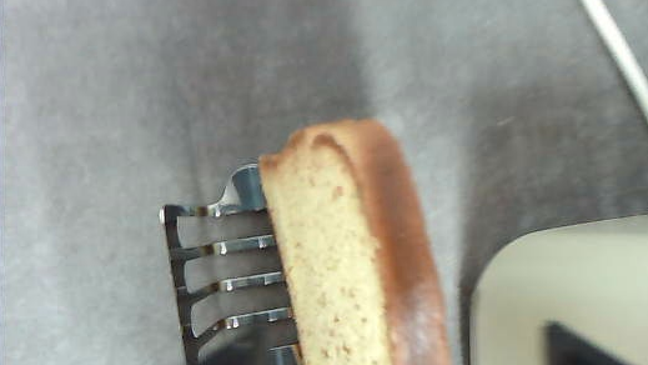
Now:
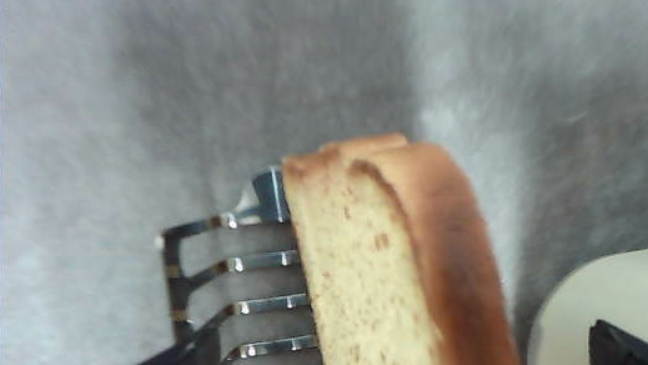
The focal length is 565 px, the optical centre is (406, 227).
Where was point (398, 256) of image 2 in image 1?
[349, 198]
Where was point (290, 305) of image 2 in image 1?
[267, 282]
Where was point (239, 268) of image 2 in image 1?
[223, 250]
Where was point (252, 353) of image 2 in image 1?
[236, 324]
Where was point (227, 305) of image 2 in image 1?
[213, 283]
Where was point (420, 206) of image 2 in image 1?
[362, 158]
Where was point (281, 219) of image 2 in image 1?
[258, 208]
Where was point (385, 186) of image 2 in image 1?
[337, 148]
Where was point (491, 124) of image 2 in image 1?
[434, 127]
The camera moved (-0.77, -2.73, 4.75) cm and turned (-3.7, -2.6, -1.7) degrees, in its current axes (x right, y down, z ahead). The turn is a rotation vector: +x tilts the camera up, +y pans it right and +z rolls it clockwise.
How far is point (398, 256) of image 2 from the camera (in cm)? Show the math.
In image 1: (349, 198)
Lens distortion: small
With the camera's turn undone = (349, 198) rotated by (3.7, 2.6, 1.7) degrees = (376, 160)
Shift in y = 160 - 256 = -96 px
Pixels from centre = 160 - 227 = -67 px
Depth = (focal length * move down - pixels from centre * move ahead) / shift = (565 * (-2.73) - (-67) * 4.75) / (-96) = (-1542.45 - (-318.25)) / (-96) = -1224.2 / (-96) = 12.8 cm
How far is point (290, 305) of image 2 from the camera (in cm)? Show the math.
In image 1: (267, 282)
Lens distortion: small
With the camera's turn undone = (267, 282) rotated by (3.7, 2.6, 1.7) degrees = (293, 241)
Shift in y = 241 - 305 = -64 px
Pixels from centre = 241 - 227 = 14 px
Depth = (focal length * move down - pixels from centre * move ahead) / shift = (565 * (-2.73) - 14 * 4.75) / (-64) = (-1542.45 - 66.5) / (-64) = -1608.95 / (-64) = 25.1 cm
